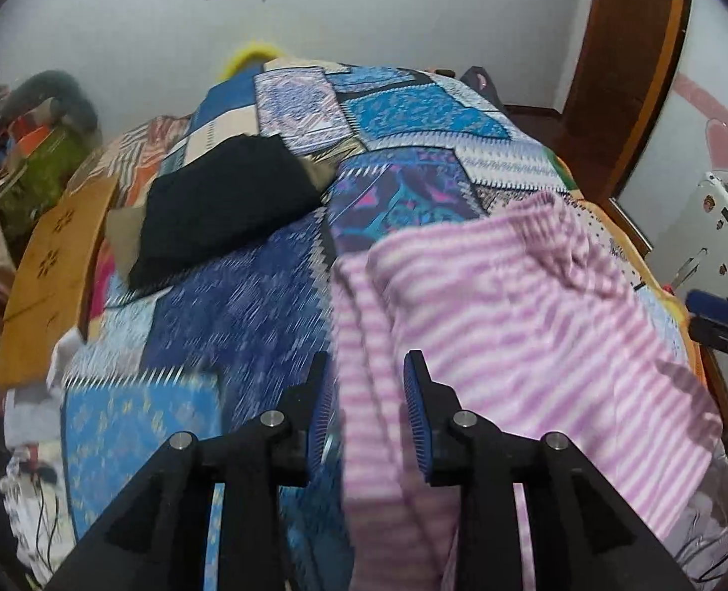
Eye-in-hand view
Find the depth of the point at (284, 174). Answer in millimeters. 345
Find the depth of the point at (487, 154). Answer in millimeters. 408
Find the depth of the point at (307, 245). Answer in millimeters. 311
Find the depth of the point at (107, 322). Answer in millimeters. 288
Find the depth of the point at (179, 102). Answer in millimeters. 1065
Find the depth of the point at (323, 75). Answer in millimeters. 579
